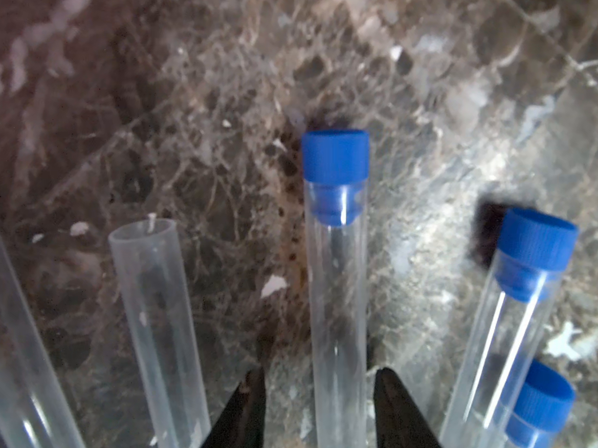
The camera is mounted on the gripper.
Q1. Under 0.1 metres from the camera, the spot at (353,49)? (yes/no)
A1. Yes

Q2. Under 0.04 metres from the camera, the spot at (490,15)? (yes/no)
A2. No

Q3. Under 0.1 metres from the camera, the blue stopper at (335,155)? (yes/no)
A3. Yes

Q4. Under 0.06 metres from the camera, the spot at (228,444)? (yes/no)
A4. No

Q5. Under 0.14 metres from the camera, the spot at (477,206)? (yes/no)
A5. Yes

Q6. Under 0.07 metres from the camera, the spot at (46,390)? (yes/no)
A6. No

